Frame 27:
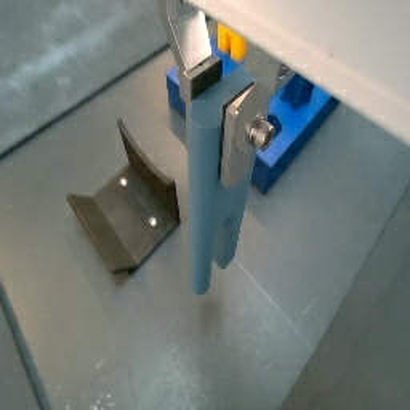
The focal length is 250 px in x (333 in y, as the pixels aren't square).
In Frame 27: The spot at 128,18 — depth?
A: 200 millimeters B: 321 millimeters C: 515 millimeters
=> C
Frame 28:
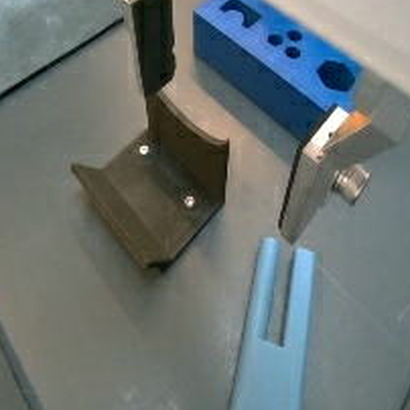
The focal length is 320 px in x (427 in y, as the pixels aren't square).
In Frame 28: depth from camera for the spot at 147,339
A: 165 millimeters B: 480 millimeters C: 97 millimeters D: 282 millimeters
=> D
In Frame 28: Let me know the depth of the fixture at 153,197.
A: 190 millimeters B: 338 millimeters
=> B
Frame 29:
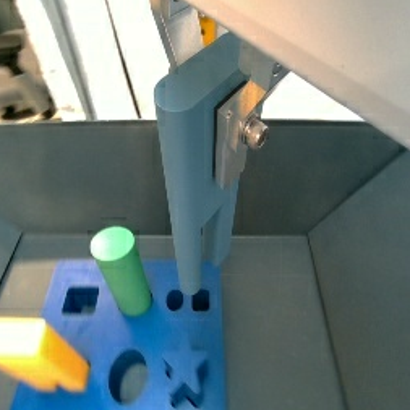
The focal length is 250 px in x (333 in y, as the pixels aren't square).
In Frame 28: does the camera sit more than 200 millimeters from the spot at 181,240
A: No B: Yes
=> B
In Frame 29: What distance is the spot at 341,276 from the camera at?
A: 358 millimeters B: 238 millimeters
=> A
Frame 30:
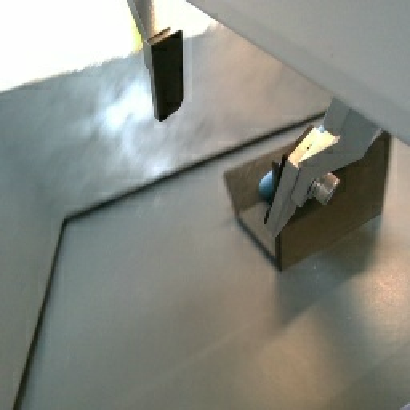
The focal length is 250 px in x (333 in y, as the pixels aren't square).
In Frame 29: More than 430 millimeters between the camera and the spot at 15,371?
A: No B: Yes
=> A
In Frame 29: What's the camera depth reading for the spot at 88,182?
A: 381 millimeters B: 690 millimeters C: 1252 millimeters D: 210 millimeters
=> A
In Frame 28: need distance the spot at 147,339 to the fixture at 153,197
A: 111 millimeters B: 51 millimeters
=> A
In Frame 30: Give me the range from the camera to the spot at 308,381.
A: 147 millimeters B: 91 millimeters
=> A
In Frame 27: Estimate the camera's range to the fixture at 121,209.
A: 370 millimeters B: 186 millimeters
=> A
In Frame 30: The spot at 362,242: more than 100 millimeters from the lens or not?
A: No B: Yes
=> B
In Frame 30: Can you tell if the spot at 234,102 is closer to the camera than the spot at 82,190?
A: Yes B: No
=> B
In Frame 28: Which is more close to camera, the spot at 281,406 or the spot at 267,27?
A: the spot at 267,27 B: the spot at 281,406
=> B
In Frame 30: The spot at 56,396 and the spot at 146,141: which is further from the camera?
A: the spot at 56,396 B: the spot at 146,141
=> B
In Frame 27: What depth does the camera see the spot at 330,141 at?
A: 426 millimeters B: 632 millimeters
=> A
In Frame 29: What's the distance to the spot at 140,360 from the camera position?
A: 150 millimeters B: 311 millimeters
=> B
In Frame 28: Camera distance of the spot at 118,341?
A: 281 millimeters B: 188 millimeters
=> A
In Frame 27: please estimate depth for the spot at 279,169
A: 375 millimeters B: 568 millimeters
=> A
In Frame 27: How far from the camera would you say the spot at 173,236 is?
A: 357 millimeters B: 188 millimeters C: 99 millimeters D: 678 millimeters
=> A
